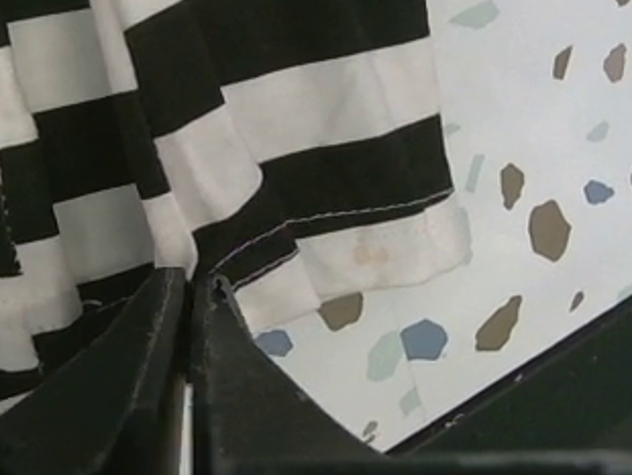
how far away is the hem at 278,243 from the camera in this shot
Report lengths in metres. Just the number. 0.164
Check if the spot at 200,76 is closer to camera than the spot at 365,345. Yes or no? Yes
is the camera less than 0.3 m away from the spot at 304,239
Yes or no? Yes
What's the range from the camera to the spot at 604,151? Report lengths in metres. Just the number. 0.240
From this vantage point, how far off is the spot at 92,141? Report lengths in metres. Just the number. 0.159
